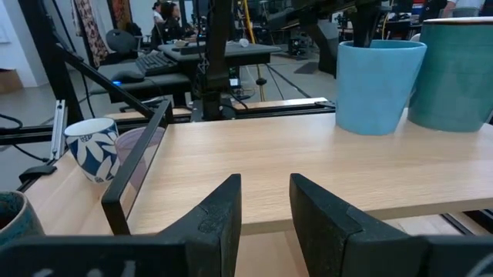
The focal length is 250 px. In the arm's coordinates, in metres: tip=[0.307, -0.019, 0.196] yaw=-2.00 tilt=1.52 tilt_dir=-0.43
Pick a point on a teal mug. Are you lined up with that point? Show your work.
Teal mug: pixel (19, 221)
Going straight down, the gripper lands: below the image
Error right in the image ≈ -0.230 m
Error up in the image ≈ 0.094 m
Image right, in the arm's axes = (cos(yaw), sin(yaw)) = (cos(-2.00), sin(-2.00)) = (-0.416, -0.909)
Image up, in the arm's axes = (-sin(yaw), cos(yaw)) = (0.909, -0.416)
Move = error right × image right + error up × image up = -0.230 × (-0.416, -0.909) + 0.094 × (0.909, -0.416) = (0.181, 0.170) m
Target = tip + move = (0.307, -0.019) + (0.181, 0.170) = (0.488, 0.151) m
Distance to move = √(0.181² + 0.170²) = 0.248 m
Lined up (within 0.02 m)? 0.248 ≥ 0.02, so no
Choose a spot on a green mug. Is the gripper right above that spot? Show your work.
Green mug: pixel (451, 103)
Going straight down, the gripper lands: below the image
Error right in the image ≈ 0.226 m
Error up in the image ≈ 0.183 m
Image right, in the arm's axes = (cos(yaw), sin(yaw)) = (cos(-2.00), sin(-2.00)) = (-0.416, -0.909)
Image up, in the arm's axes = (-sin(yaw), cos(yaw)) = (0.909, -0.416)
Move = error right × image right + error up × image up = 0.226 × (-0.416, -0.909) + 0.183 × (0.909, -0.416) = (0.072, -0.282) m
Target = tip + move = (0.307, -0.019) + (0.072, -0.282) = (0.379, -0.301) m
Distance to move = √(0.072² + (-0.282)²) = 0.291 m
Lined up (within 0.02 m)? 0.291 ≥ 0.02, so no
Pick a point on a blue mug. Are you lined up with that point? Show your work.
Blue mug: pixel (91, 135)
Going straight down, the gripper lands: below the image
Error right in the image ≈ -0.279 m
Error up in the image ≈ 0.304 m
Image right, in the arm's axes = (cos(yaw), sin(yaw)) = (cos(-2.00), sin(-2.00)) = (-0.416, -0.909)
Image up, in the arm's axes = (-sin(yaw), cos(yaw)) = (0.909, -0.416)
Move = error right × image right + error up × image up = -0.279 × (-0.416, -0.909) + 0.304 × (0.909, -0.416) = (0.392, 0.127) m
Target = tip + move = (0.307, -0.019) + (0.392, 0.127) = (0.699, 0.108) m
Distance to move = √(0.392² + 0.127²) = 0.412 m
Lined up (within 0.02 m)? 0.412 ≥ 0.02, so no
